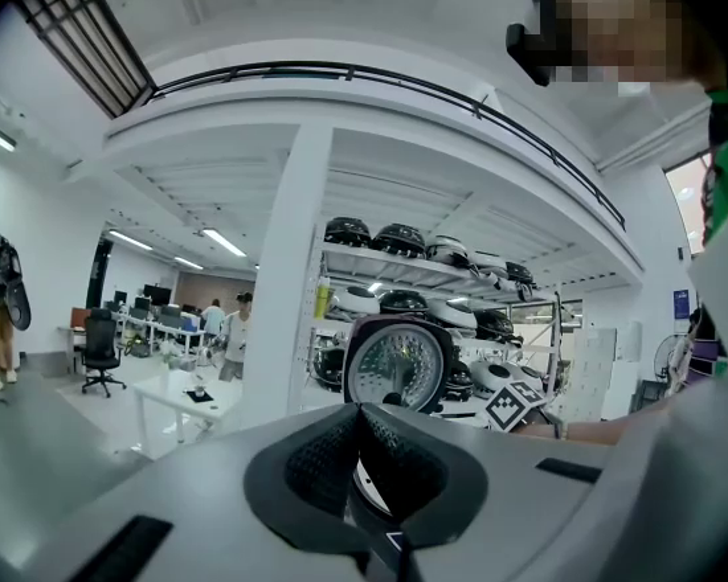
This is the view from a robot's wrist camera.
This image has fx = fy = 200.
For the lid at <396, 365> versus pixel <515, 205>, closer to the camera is the lid at <396, 365>.
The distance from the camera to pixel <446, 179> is 1.5 m.
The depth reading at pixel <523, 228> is 2.2 m.
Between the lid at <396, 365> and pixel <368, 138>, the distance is 1.4 m.
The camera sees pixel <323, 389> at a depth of 1.1 m.
